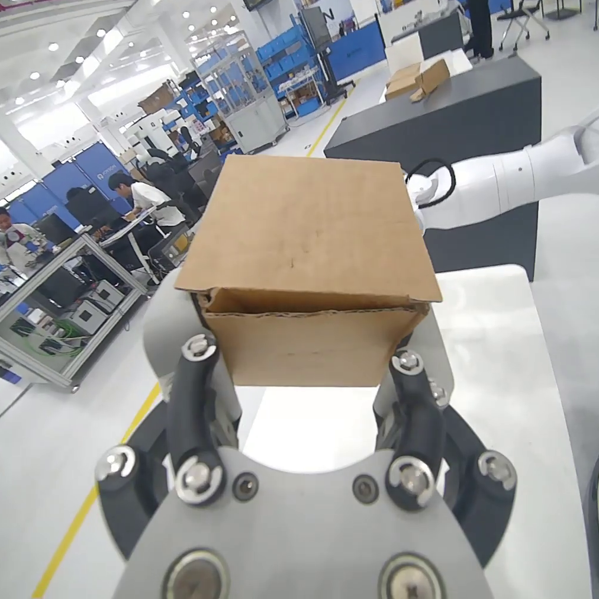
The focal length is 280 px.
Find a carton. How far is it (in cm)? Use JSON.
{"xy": [303, 251], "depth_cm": 9.8}
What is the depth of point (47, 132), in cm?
498.3
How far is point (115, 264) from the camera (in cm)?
291.3
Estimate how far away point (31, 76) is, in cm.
462.2
